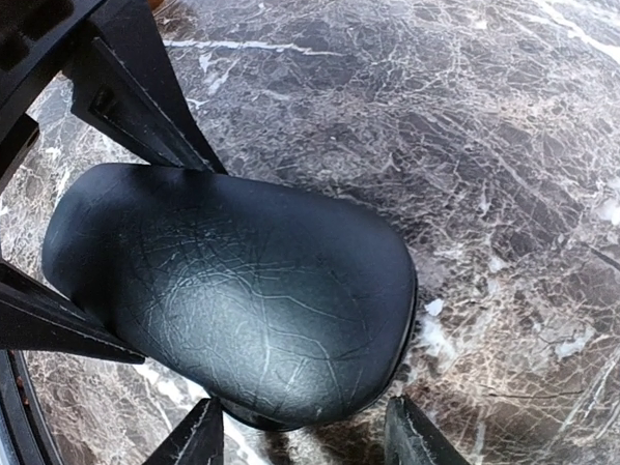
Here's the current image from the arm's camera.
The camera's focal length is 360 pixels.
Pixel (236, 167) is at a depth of 15.1cm.
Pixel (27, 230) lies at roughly 19.3cm from the camera.
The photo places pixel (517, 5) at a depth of 14.1cm.
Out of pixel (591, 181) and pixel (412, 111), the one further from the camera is pixel (412, 111).
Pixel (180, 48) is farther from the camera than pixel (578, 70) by 9.1cm.
